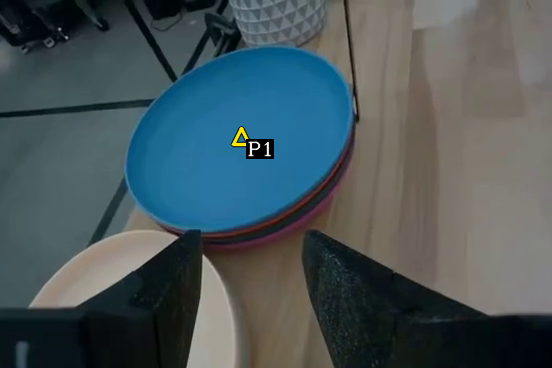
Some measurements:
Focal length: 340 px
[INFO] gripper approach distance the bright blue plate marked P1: 206 mm
